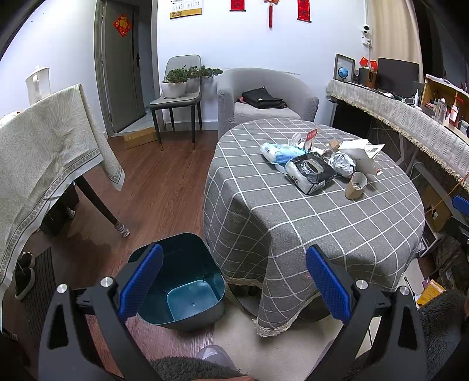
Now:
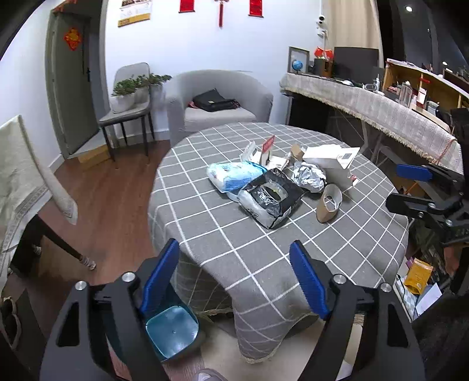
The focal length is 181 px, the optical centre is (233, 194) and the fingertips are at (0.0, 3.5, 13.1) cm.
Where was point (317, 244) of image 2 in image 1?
[343, 212]
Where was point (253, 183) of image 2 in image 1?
[298, 158]
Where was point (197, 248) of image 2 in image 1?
[250, 197]
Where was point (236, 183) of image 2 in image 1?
[285, 158]
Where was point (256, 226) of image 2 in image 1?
[297, 191]
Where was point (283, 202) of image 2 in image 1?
[320, 175]
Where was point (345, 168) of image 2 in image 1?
[370, 158]
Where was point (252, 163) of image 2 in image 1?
[297, 147]
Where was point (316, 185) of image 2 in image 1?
[347, 169]
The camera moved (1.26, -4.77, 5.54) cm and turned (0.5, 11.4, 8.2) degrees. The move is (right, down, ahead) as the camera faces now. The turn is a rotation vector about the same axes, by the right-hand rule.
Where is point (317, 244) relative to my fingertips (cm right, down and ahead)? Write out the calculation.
In image 1: (343, 212)
Lens distortion: too large to triangulate
Depth: about 18.0 cm
Right of the camera: about 9.4 cm
Down from the camera: about 5.6 cm
From the fingertips = (right, down, depth) - fingertips = (9.4, 5.6, 18.0) - (0.0, 3.5, 13.1) = (9.4, 2.1, 4.9) cm
Between the fingers? no
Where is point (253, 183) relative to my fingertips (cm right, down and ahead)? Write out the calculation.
In image 1: (298, 158)
Lens distortion: too large to triangulate
Depth: about 20.8 cm
Right of the camera = (x - centre x) * depth / focal length = (253 - 233) * 20.8 / 181 = 2.3 cm
Down from the camera = (y - centre y) * depth / focal length = (183 - 194) * 20.8 / 181 = -1.3 cm
From the fingertips = (right, down, depth) - fingertips = (2.3, -1.3, 20.8) - (0.0, 3.5, 13.1) = (2.3, -4.8, 7.7) cm
Between the fingers? no
